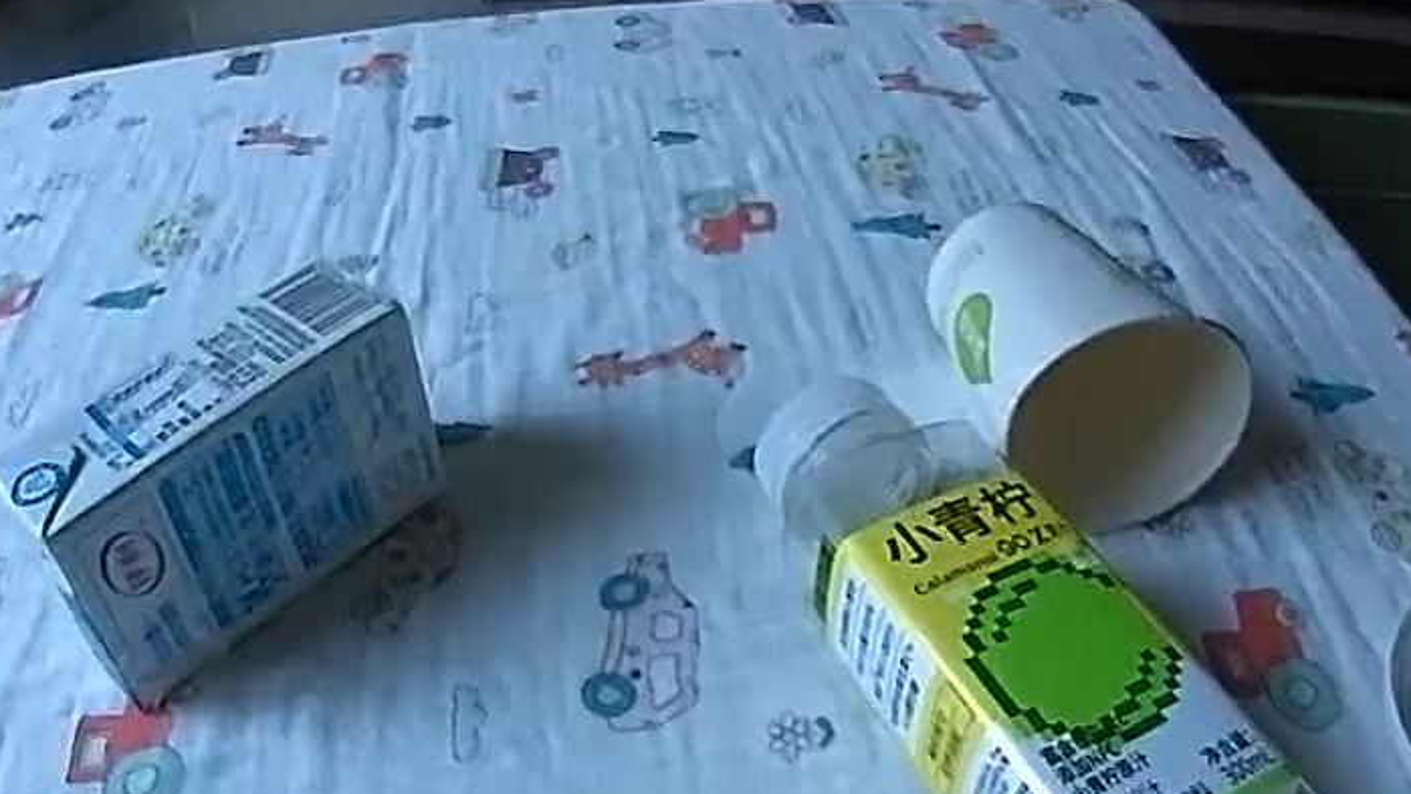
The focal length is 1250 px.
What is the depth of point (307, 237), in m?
0.453
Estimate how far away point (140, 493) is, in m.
0.265
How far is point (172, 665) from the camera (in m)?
0.294
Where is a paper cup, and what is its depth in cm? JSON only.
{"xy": [1111, 399], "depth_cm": 30.2}
